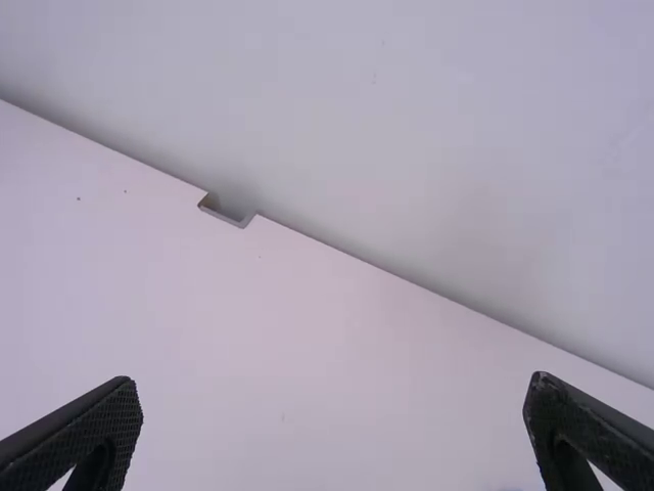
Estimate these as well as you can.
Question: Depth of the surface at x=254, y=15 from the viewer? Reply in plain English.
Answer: Depth: 35.5 centimetres.

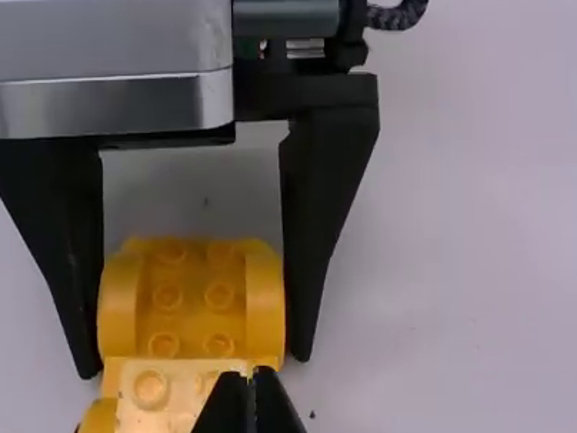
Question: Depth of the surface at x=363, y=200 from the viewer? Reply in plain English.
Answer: Depth: 22.7 centimetres.

